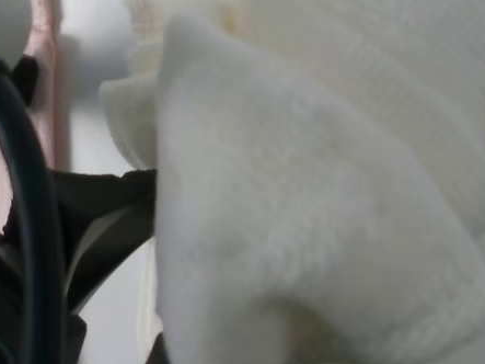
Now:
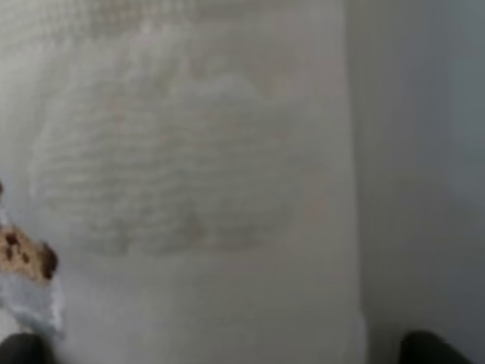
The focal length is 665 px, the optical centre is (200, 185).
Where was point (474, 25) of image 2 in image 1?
out of view
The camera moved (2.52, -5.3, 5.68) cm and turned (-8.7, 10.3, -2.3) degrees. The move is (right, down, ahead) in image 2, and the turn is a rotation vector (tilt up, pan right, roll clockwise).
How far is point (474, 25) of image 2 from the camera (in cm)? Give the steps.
Same point in image 1: out of view, so can't triangulate
Depth ~ 10.5 cm
